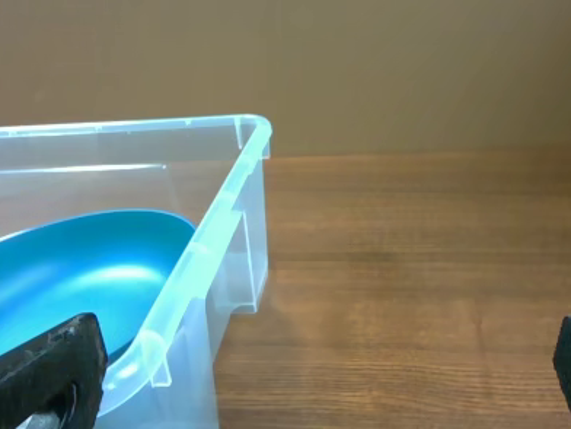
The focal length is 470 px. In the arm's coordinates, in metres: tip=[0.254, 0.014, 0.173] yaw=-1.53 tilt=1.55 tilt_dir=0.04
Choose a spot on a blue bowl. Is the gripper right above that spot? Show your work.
Blue bowl: pixel (89, 263)
Going straight down, the gripper lands: below the image
Offset right in the image ≈ -0.213 m
Offset up in the image ≈ 0.232 m
Image right, in the arm's axes = (cos(yaw), sin(yaw)) = (cos(-1.53), sin(-1.53)) = (0.041, -0.999)
Image up, in the arm's axes = (-sin(yaw), cos(yaw)) = (0.999, 0.041)
Move = offset right * image right + offset up * image up = -0.213 * (0.041, -0.999) + 0.232 * (0.999, 0.041) = (0.223, 0.222) m
Goal = tip + move = (0.254, 0.014) + (0.223, 0.222) = (0.477, 0.236) m
Length of the move = sqrt(0.223^2 + 0.222^2) = 0.315 m
Lined up (within 0.02 m)? 0.315 >= 0.02, so no
